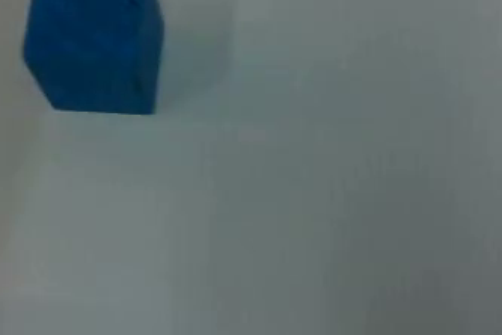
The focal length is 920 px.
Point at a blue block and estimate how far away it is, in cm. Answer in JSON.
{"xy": [94, 32], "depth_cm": 39.0}
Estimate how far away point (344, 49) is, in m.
0.430
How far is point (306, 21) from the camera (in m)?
0.438
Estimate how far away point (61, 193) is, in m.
0.419
